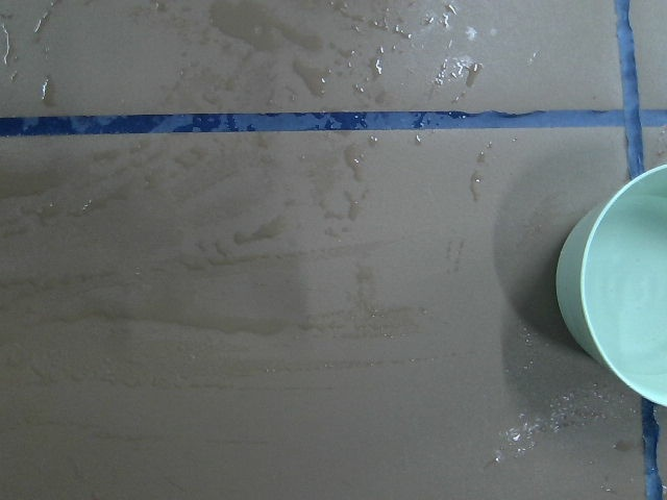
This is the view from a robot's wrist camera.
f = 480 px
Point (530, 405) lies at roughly 0.268 m from the camera.
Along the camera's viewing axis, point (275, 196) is 0.264 m out.
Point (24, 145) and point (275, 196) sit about 0.135 m from each other.
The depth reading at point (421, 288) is 0.267 m.
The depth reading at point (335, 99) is 0.269 m.
